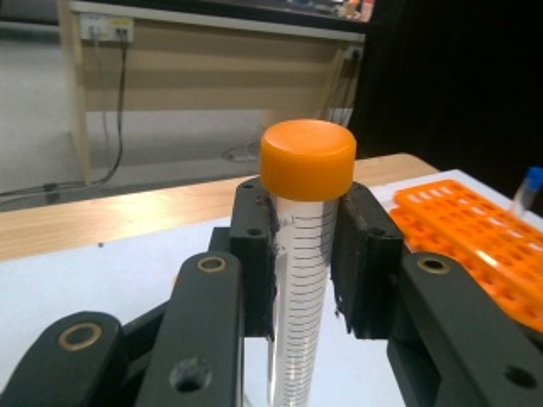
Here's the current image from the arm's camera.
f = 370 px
Prompt: Which would the camera see as farther away: pixel x=328, y=104 or pixel x=90, y=246? Format: JSON
Response: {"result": "pixel x=328, y=104"}

Prompt: What's the distance from my viewpoint to pixel x=97, y=255, in centimeters? Format: JSON
Response: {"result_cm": 32.8}

Prompt: What is the distance between the camera and pixel x=26, y=333, in centimeters? Format: JSON
Response: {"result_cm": 25.3}

Prompt: If you stretched a string from pixel x=97, y=255 straight to pixel x=139, y=277, how long would it be, in centimeters? Format: JSON
Response: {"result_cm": 4.8}

Prompt: Which would the camera see as farther away: pixel x=369, y=173 or pixel x=172, y=197? Format: JSON
Response: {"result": "pixel x=369, y=173"}

